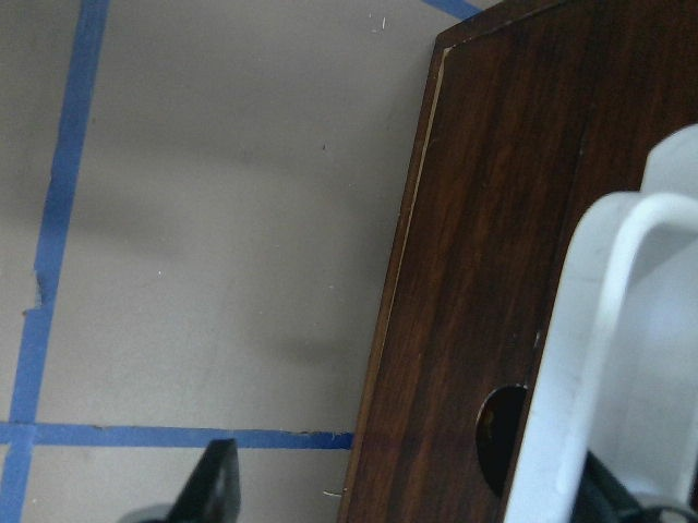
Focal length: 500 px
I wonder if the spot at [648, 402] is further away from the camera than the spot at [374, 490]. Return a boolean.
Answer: False
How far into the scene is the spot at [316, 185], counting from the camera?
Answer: 254 mm.
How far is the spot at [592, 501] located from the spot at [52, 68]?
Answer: 237 mm.
